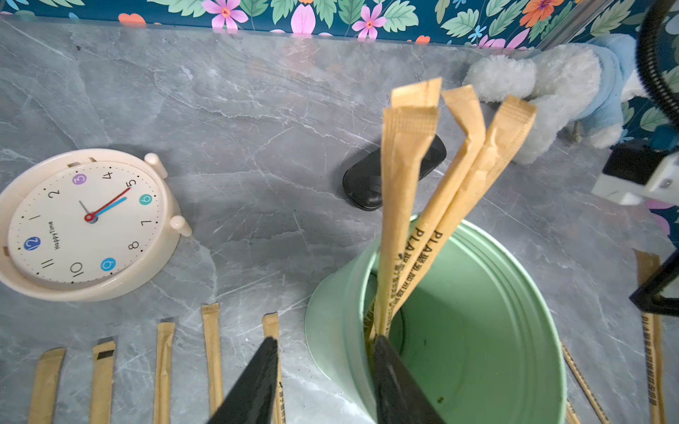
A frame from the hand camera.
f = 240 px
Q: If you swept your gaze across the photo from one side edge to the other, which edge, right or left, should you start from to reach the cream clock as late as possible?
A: right
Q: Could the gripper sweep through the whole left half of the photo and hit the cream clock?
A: yes
